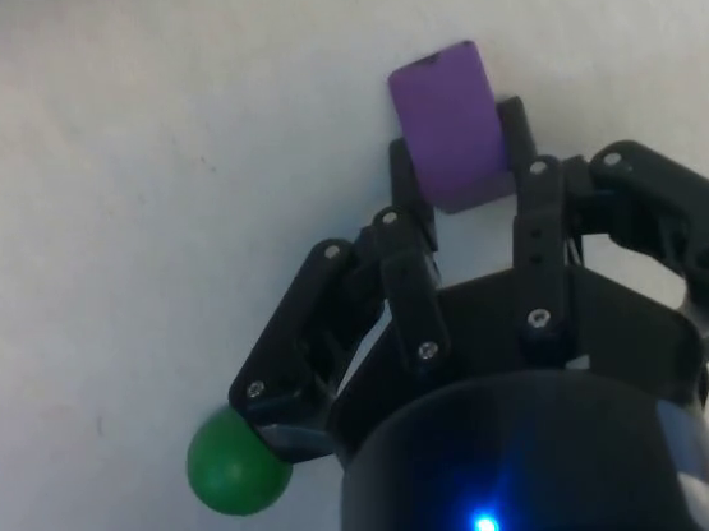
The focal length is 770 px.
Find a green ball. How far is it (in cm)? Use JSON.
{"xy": [236, 476], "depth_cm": 30.7}
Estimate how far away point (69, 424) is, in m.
0.34
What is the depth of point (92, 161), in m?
0.26
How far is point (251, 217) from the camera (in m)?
0.28
